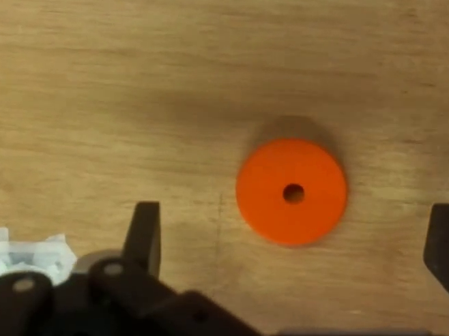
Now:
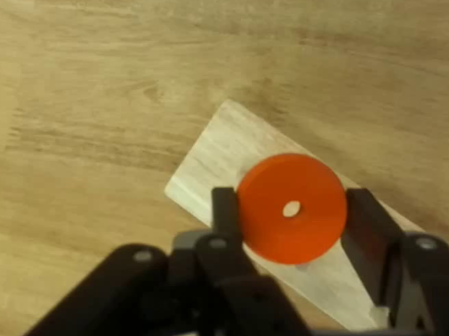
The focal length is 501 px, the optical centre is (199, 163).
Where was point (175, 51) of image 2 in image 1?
out of view
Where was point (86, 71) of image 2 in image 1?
out of view
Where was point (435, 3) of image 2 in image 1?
out of view
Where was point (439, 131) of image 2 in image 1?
out of view
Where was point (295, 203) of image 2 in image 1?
moved
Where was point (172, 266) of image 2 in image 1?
on the gripper
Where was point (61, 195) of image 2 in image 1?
out of view
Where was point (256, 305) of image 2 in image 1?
on the gripper
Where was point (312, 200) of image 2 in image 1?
moved
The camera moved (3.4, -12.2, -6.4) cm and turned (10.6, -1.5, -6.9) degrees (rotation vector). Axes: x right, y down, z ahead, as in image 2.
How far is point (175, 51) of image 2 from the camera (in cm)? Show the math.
Match in image 1: out of view, so can't triangulate
Depth ≈ 24.6 cm
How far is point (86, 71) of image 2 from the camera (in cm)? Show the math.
Match in image 1: out of view, so can't triangulate
Depth ≈ 25.2 cm
